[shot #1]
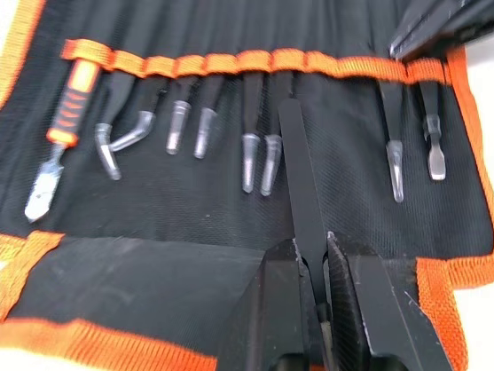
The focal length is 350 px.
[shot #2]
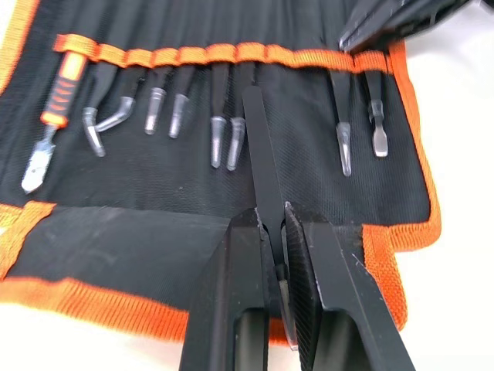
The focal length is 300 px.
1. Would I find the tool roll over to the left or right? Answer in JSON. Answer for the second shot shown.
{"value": "left"}
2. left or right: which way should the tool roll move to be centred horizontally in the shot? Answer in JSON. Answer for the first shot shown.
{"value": "right"}
